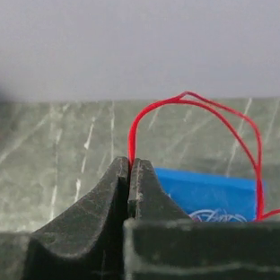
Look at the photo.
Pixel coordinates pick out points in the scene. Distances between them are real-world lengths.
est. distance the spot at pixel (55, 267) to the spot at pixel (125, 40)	558 mm
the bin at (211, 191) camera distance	496 mm
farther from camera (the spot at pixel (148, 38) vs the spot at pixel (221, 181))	the spot at pixel (148, 38)
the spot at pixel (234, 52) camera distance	568 mm
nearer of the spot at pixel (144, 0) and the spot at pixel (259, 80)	the spot at pixel (144, 0)
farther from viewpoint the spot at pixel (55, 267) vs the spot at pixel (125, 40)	the spot at pixel (125, 40)
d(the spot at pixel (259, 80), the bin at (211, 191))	224 mm
